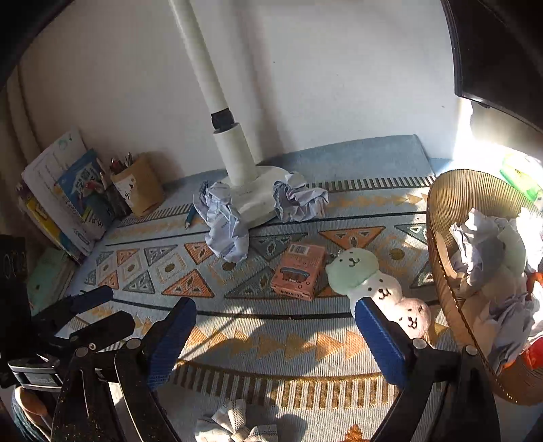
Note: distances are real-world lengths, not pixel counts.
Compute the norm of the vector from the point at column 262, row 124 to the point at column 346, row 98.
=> 15.7 cm
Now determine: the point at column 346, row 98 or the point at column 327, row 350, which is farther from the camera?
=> the point at column 346, row 98
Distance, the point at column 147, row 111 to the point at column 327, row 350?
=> 50.0 cm
